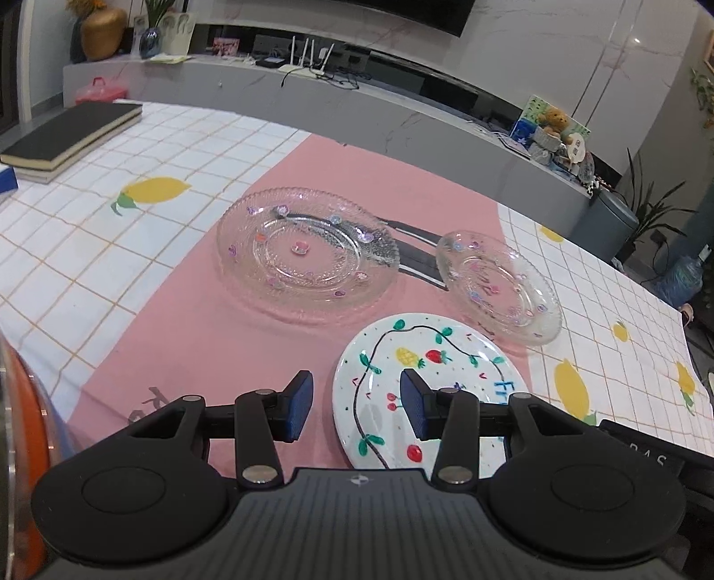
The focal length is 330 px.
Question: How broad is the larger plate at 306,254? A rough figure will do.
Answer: 15 centimetres

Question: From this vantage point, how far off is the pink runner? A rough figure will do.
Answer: 19 centimetres

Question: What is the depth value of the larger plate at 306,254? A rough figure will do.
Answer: 26 centimetres

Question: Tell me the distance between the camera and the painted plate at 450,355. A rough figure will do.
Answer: 23 centimetres

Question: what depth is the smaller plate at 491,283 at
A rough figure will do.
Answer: 31 centimetres

